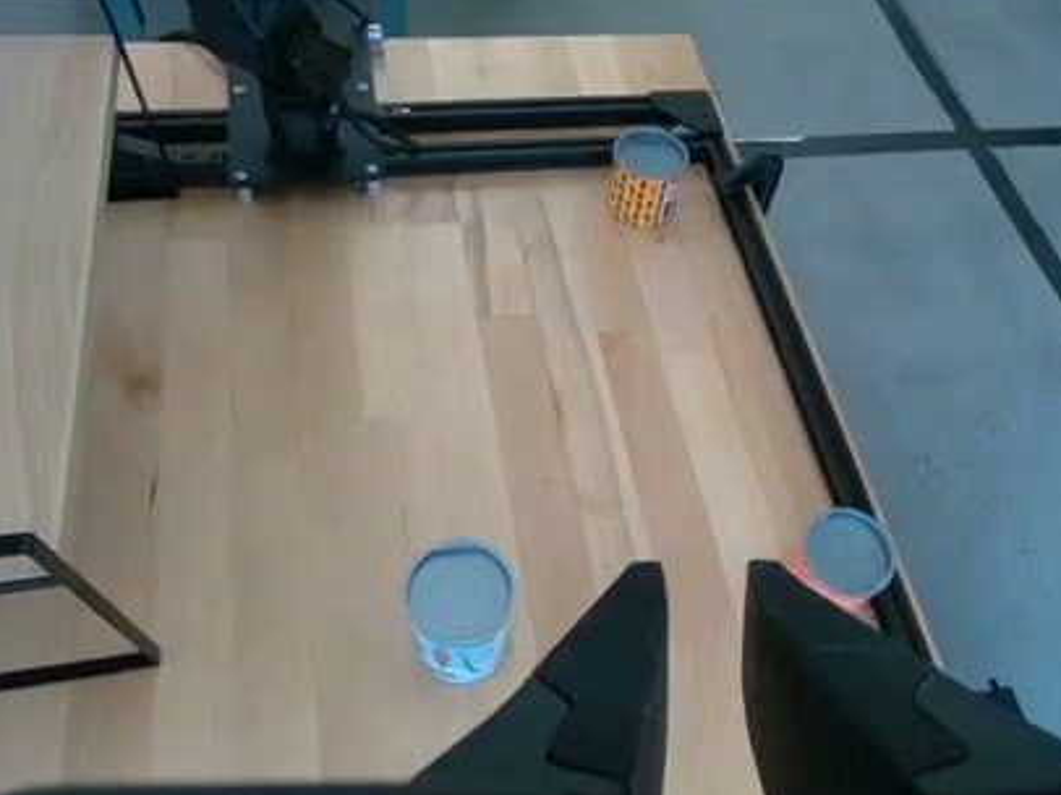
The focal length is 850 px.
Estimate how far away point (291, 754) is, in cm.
50.9
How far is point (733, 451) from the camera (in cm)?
66.0
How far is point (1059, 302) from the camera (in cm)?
202.9
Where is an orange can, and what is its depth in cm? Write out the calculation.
Position in the image: (652, 152)
Edges: (644, 227), (653, 130)
Span in the image = √((653 − 644)² + (227 − 130)²) = 97 px
Actual span ≈ 8.3 cm
Distance from the camera = focal length × actual span / span in the image = 850 × 8.3 / 97 = 72.7 cm
